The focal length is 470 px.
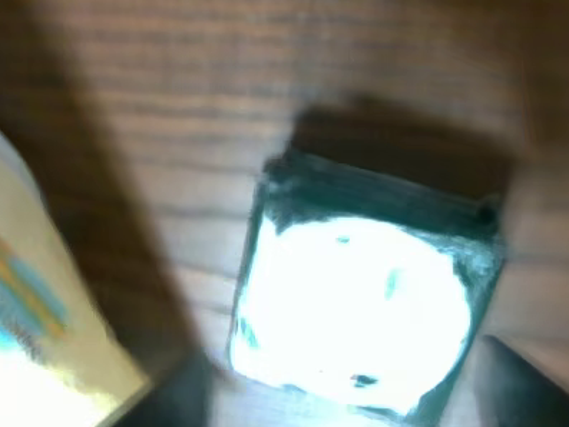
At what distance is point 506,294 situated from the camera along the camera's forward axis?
0.130 metres

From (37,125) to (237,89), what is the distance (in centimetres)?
6.8

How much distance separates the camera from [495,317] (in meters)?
0.133

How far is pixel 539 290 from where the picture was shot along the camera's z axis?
0.414 ft

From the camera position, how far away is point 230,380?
17.4 centimetres

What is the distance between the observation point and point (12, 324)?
12.5 cm

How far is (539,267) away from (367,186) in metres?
0.057

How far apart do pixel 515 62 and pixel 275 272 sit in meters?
0.077

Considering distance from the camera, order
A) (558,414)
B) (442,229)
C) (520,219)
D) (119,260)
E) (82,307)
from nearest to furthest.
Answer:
(558,414)
(442,229)
(520,219)
(82,307)
(119,260)

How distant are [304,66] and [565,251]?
8.7cm

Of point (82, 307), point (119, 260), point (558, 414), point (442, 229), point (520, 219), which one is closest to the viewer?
point (558, 414)

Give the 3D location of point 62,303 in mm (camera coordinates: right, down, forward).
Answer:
(-62, 25, 138)

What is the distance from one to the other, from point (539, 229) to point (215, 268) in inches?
3.91

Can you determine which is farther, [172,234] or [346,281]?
[172,234]

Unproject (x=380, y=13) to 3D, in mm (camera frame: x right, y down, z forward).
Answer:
(24, -49, 111)

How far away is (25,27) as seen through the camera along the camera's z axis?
14.1cm

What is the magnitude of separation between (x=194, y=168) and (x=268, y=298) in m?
0.051

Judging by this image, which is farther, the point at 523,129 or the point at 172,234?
the point at 172,234

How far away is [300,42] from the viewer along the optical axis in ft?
0.394

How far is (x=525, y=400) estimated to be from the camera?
6.7 cm

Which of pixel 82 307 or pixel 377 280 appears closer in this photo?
pixel 377 280

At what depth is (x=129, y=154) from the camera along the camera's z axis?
148mm

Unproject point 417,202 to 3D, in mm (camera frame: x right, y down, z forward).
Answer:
(33, -3, 112)
